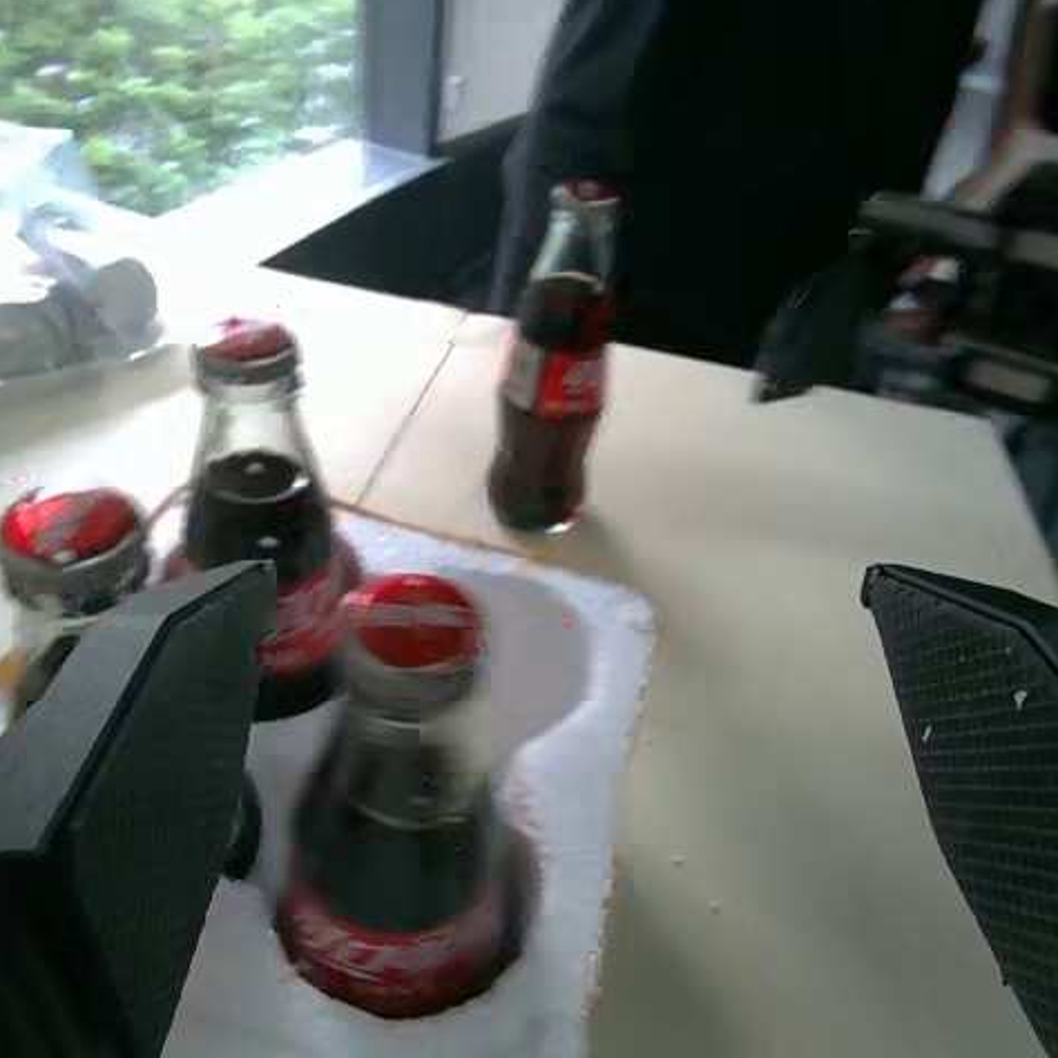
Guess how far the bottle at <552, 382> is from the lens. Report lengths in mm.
421 mm, roughly.
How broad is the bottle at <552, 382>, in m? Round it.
Best guess: 0.05 m.
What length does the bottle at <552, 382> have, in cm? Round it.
About 17 cm.
